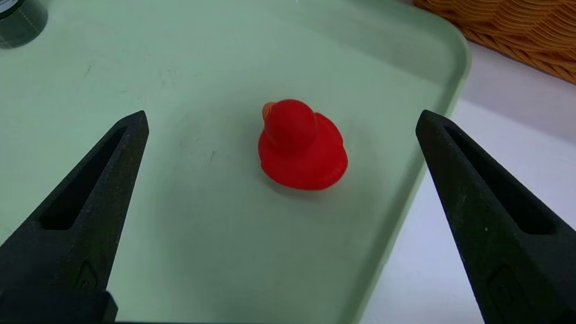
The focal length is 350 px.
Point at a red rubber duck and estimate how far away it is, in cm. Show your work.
Location: (302, 148)
Edges: (259, 140), (345, 151)
Apparent size = √((345 − 259)² + (151 − 140)²) = 87 px
Real size ≈ 4.6 cm
Depth = focal length × real size / apparent size = 350 × 4.6 / 87 = 18.5 cm
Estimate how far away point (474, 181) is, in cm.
8.5
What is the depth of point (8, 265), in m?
0.064
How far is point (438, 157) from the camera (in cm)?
10.4
